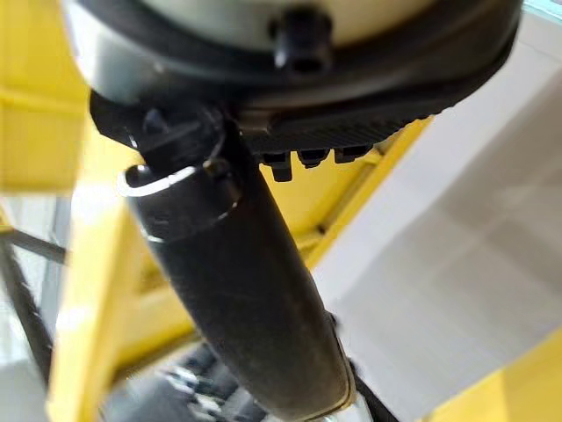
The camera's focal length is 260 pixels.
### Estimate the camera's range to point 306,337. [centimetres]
7.6 cm from the camera.

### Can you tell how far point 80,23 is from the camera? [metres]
0.045 m or so.

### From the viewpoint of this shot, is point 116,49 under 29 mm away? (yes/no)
no

